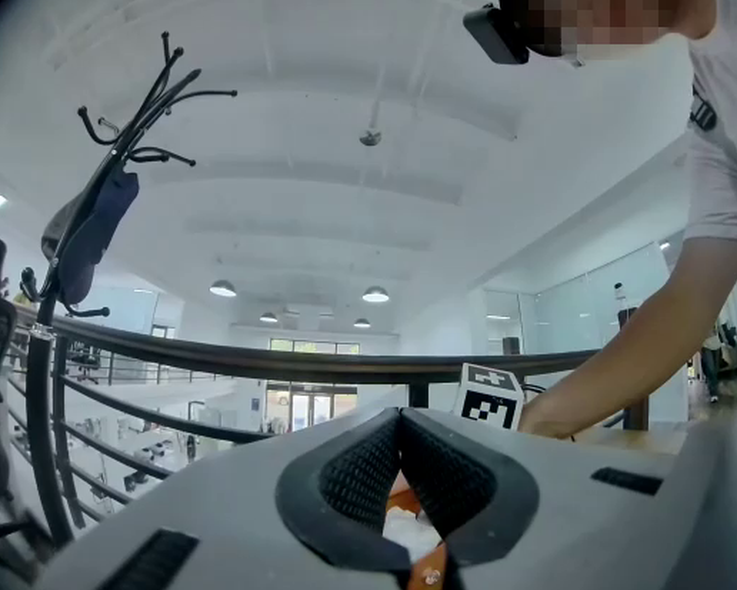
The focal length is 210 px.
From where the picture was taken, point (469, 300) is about 3.9 m away.
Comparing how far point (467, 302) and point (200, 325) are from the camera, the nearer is point (467, 302).
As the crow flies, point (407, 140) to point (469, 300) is 3.0 m.
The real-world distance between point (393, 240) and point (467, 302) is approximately 2.1 m.
